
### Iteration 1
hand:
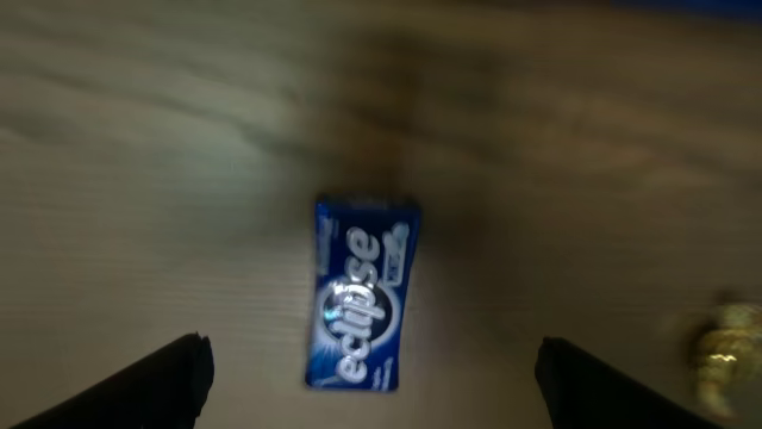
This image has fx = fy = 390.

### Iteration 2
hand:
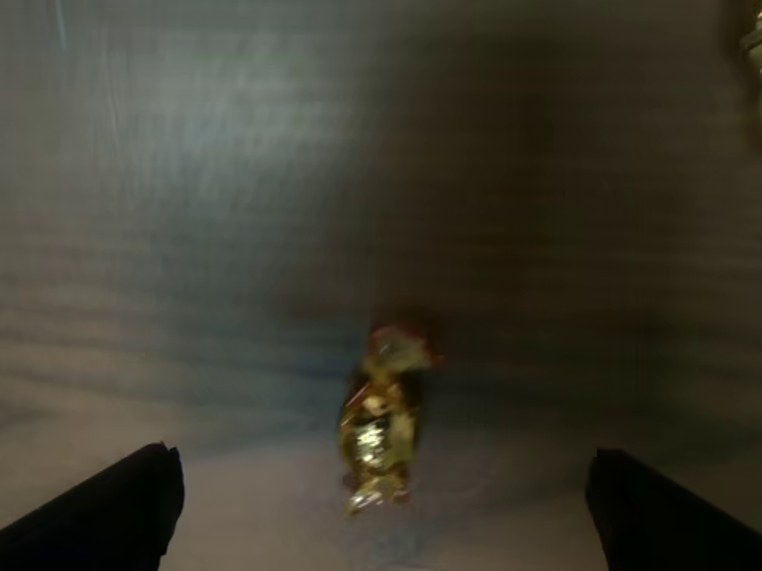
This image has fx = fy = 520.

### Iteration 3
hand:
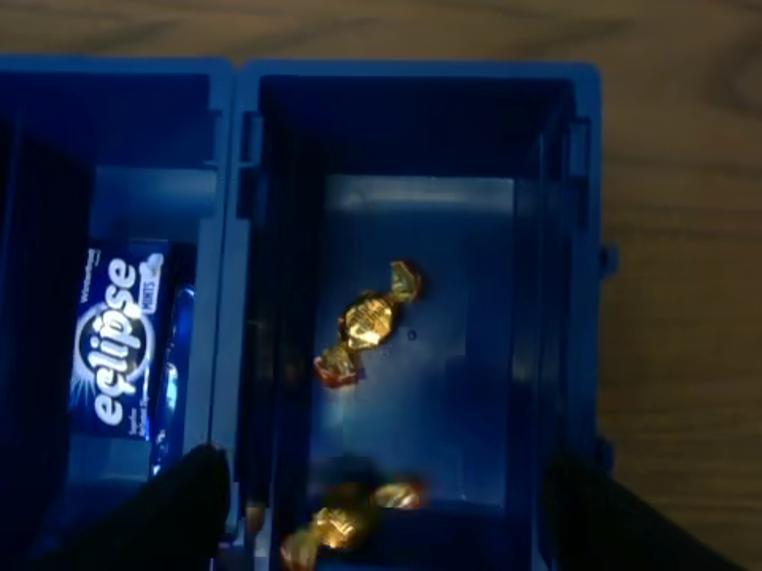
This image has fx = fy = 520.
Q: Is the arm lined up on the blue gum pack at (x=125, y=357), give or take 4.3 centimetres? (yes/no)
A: no
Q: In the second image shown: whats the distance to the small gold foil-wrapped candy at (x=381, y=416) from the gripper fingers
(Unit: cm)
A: 2.7 centimetres
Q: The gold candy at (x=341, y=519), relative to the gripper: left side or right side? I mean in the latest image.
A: left
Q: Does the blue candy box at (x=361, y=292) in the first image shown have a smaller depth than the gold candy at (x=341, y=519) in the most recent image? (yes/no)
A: yes
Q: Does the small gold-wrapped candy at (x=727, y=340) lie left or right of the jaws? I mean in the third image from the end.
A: right
